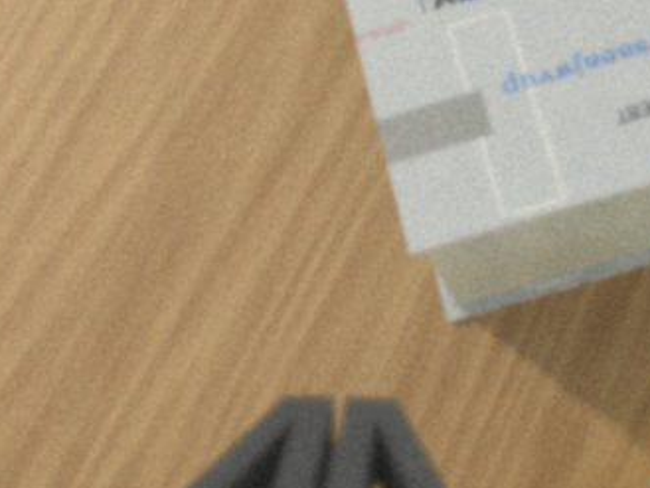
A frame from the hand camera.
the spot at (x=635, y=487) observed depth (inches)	6
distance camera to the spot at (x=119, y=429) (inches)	7
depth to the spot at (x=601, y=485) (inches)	7
